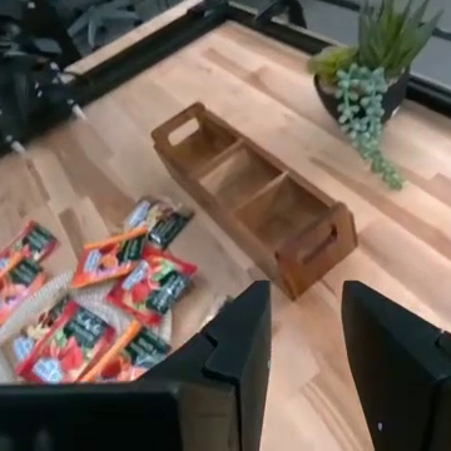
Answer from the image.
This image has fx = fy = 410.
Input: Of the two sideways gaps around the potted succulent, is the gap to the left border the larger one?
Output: yes
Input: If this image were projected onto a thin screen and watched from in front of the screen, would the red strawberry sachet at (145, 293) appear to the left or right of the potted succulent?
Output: left
